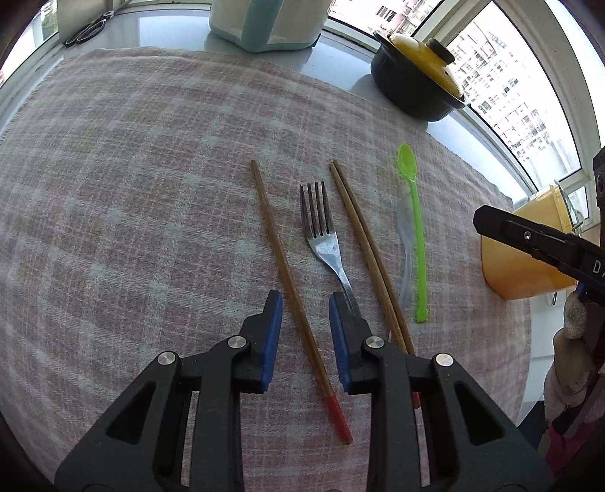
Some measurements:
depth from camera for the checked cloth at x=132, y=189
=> 12.8 cm
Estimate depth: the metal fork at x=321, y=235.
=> 16.8 cm
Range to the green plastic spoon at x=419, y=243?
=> 20.2 cm
